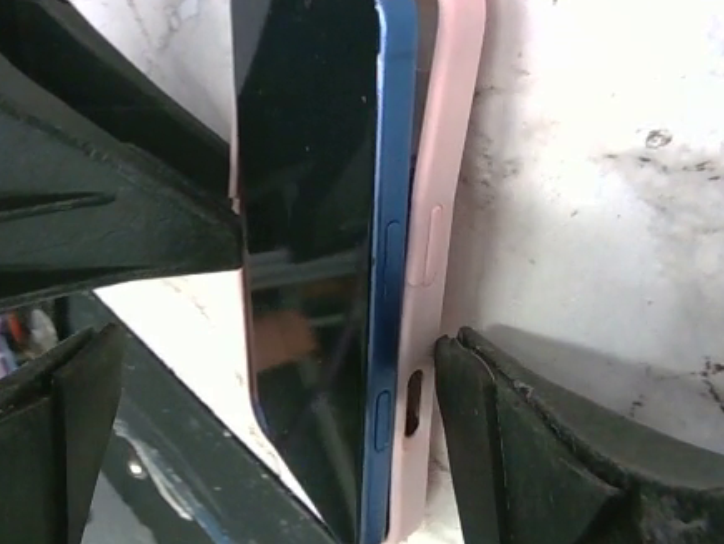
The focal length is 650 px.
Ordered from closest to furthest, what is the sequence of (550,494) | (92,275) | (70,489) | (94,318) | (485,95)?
1. (550,494)
2. (70,489)
3. (485,95)
4. (92,275)
5. (94,318)

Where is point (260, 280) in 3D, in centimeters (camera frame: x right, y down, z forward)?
(-2.8, 0.2, 17.5)

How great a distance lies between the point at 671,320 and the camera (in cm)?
12.5

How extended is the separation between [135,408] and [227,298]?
0.127m

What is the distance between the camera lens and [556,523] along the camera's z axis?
0.083 m

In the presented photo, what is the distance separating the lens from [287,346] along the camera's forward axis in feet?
0.562

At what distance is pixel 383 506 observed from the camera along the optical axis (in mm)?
161

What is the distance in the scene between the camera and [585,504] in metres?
0.075

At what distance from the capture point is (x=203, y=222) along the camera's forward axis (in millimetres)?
158

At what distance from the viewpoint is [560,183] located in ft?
0.433

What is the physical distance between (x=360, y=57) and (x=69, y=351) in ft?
0.256

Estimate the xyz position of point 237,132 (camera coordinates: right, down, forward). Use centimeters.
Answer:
(-3.2, -3.6, 16.6)

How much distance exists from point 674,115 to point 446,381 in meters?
0.065

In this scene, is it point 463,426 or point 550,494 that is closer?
point 550,494

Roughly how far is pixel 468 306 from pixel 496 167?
0.035m

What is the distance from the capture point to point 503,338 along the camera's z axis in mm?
152

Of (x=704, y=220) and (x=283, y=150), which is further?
(x=283, y=150)

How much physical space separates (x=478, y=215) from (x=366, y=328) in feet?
0.118

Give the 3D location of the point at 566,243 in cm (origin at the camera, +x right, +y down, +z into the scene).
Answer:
(4.1, -0.6, 13.5)

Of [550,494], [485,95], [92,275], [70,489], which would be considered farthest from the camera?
[92,275]

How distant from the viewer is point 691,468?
7.3 centimetres

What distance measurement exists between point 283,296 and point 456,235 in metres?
0.046

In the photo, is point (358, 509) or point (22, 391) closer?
point (22, 391)
